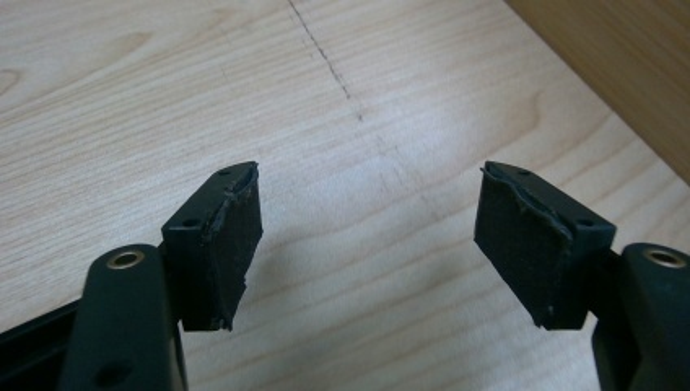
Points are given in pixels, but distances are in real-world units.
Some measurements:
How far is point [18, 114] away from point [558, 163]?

Approximately 19.8 cm

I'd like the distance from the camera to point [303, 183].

Approximately 12.1 cm

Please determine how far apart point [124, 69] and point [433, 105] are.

Approximately 12.3 cm

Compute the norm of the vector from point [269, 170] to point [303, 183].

Approximately 1.3 cm

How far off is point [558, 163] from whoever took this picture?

Approximately 12.8 cm

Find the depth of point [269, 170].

Approximately 12.3 cm

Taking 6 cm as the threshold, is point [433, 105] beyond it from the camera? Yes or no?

Yes

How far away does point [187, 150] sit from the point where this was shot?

Approximately 12.5 cm

